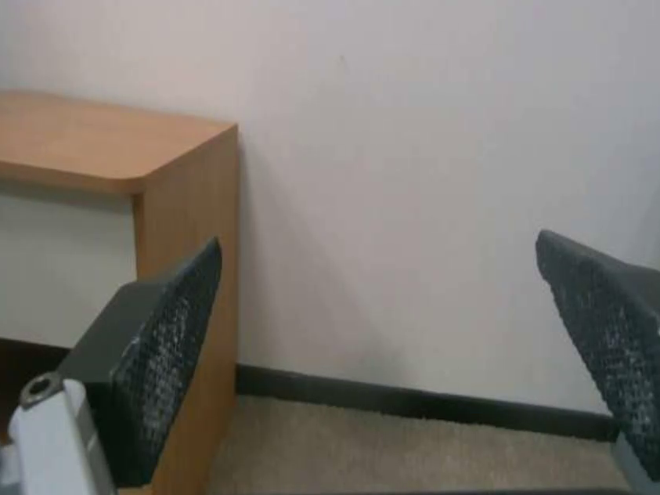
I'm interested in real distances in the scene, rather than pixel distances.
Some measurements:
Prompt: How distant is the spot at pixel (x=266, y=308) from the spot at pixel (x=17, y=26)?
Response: around 58.0 centimetres

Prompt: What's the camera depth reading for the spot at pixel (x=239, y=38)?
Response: around 65.9 centimetres

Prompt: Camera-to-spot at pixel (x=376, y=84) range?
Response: around 66.3 centimetres

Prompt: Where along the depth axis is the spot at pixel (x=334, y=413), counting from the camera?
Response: around 82.8 centimetres

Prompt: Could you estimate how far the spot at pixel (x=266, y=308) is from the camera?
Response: around 80.3 centimetres

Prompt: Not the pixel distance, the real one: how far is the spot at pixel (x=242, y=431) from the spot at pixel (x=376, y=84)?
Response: around 56.8 centimetres

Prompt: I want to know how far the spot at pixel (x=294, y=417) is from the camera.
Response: around 81.2 centimetres

